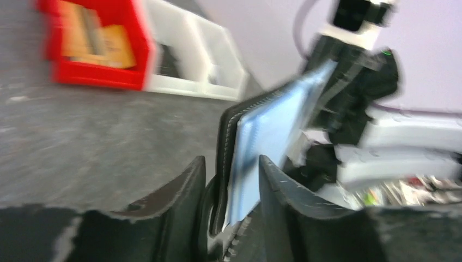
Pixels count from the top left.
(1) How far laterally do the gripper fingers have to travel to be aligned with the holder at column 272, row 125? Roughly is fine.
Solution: Probably 1 in right.
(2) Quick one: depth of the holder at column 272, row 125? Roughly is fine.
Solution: Somewhere near 6 in.
